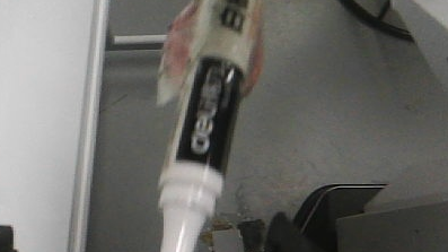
Q: What's the small printed label at [209, 120]'s width? Use inches. Tell me briefly.
A: To fit around the small printed label at [209, 120], the fingers should spread 0.5 inches.
Q: How far is the small printed label at [209, 120] from where the picture was taken? Use inches. Tell me briefly.
A: From the viewpoint of this photo, the small printed label at [209, 120] is 5.2 inches away.
